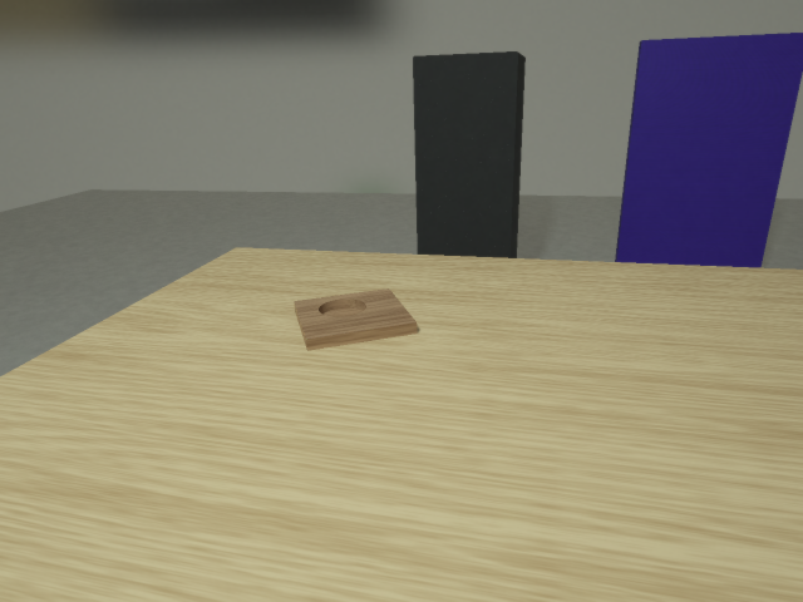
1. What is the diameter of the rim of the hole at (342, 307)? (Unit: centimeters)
4.8 centimetres
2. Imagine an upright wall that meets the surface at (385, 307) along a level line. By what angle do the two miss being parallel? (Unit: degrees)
90°
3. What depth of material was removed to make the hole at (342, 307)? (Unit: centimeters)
1.0 centimetres
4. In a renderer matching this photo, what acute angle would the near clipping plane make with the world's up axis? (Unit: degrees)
22°
